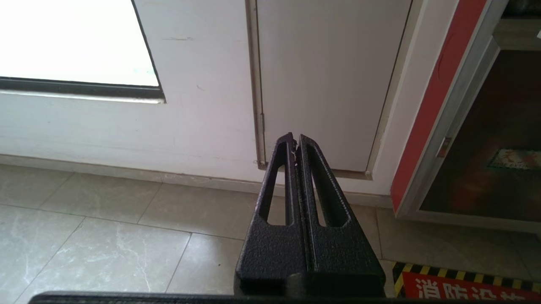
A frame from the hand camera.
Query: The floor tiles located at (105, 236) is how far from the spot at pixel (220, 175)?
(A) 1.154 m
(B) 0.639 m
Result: (B) 0.639 m
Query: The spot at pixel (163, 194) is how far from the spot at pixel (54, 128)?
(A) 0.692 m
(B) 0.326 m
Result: (A) 0.692 m
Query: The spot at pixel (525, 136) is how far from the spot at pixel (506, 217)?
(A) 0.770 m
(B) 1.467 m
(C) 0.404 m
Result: (C) 0.404 m
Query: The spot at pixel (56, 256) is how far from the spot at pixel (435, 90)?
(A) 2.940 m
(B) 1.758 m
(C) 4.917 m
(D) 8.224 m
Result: (B) 1.758 m
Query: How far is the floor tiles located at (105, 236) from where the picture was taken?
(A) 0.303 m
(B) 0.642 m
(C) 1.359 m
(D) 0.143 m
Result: (C) 1.359 m
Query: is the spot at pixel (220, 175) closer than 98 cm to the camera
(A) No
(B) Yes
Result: (A) No
